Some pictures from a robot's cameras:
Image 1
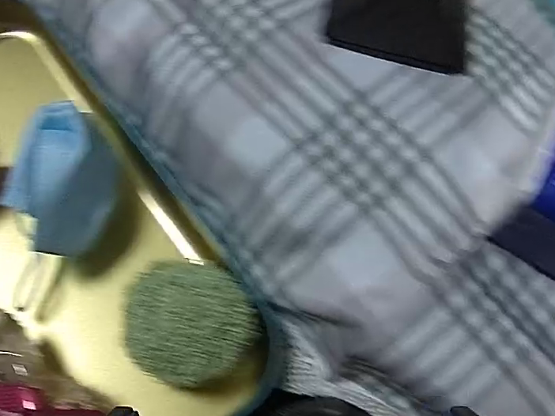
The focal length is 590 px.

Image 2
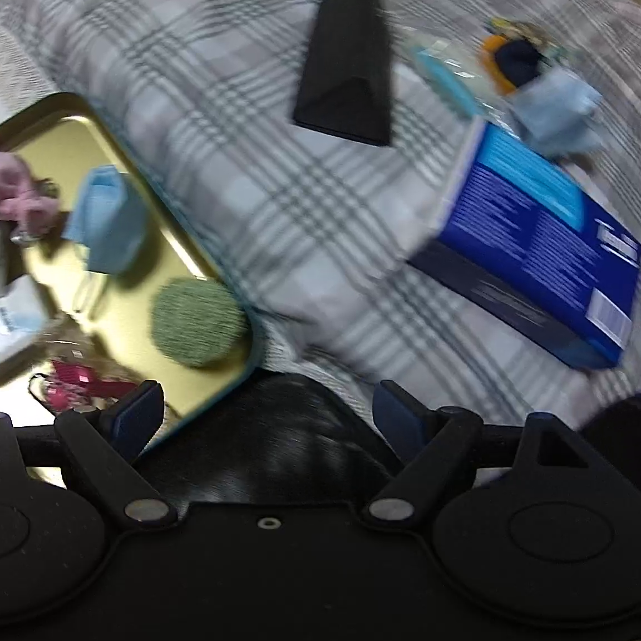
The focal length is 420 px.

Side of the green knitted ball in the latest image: left.
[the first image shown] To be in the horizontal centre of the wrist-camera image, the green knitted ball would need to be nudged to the right.
